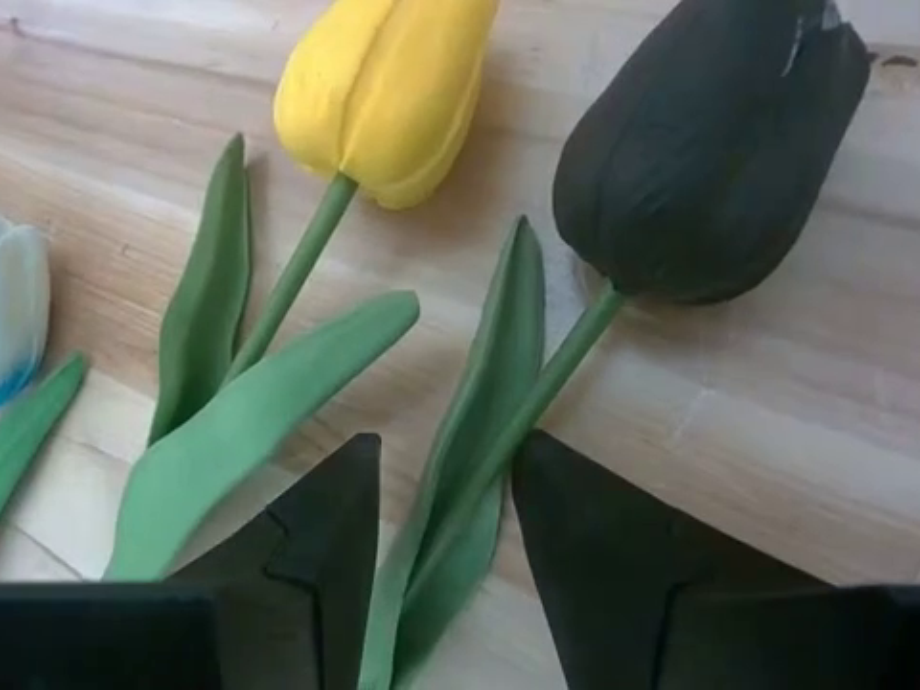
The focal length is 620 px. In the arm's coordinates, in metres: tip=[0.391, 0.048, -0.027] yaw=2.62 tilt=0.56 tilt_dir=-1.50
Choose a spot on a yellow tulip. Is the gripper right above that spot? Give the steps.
Yellow tulip: at (380, 87)
Spot straight below the gripper: (450, 453)
Offset right in the picture ≈ -0.005 m
Offset up in the picture ≈ 0.056 m
Picture right, in the arm's axes = (cos(yaw), sin(yaw)) = (cos(2.62), sin(2.62)) = (-0.867, 0.498)
Picture up, in the arm's axes = (-sin(yaw), cos(yaw)) = (-0.498, -0.867)
Move = offset right · picture right + offset up · picture up = -0.005 · (-0.867, 0.498) + 0.056 · (-0.498, -0.867) = (-0.024, -0.051) m
Target = tip + move = (0.391, 0.048) + (-0.024, -0.051) = (0.367, -0.003) m
Length of the move = √((-0.024)² + (-0.051)²) = 0.056 m
Lined up (within 0.02 m)? 0.056 ≥ 0.02, so no
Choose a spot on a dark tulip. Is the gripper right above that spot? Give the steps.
Dark tulip: at (715, 154)
Spot straight below the gripper: (450, 453)
Offset right in the picture ≈ 0.039 m
Offset up in the picture ≈ 0.036 m
Picture right, in the arm's axes = (cos(yaw), sin(yaw)) = (cos(2.62), sin(2.62)) = (-0.867, 0.498)
Picture up, in the arm's axes = (-sin(yaw), cos(yaw)) = (-0.498, -0.867)
Move = offset right · picture right + offset up · picture up = 0.039 · (-0.867, 0.498) + 0.036 · (-0.498, -0.867) = (-0.052, -0.012) m
Target = tip + move = (0.391, 0.048) + (-0.052, -0.012) = (0.339, 0.036) m
Length of the move = √((-0.052)² + (-0.012)²) = 0.053 m
Lined up (within 0.02 m)? 0.053 ≥ 0.02, so no
